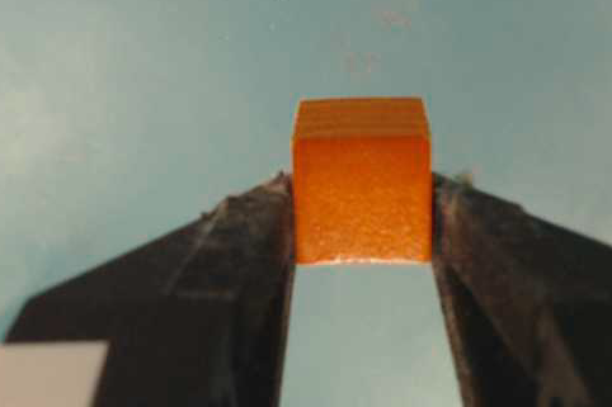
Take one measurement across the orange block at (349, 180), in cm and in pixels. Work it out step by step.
Actual size ≈ 2.3 cm
Opposite edges: (294, 181), (431, 179)
Size in the image = √((431 − 294)² + (181 − 179)²) = 137 px
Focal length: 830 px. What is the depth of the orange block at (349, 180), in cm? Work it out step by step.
Distance = focal length × actual size / size in the image = 830 × 2.3 / 137 = 13.9 cm
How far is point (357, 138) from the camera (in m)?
0.135
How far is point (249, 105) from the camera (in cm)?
44.5
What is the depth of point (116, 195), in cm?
47.2
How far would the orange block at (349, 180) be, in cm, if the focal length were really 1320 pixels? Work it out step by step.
Distance = focal length × actual size / size in the image = 1320 × 2.3 / 137 = 22.2 cm
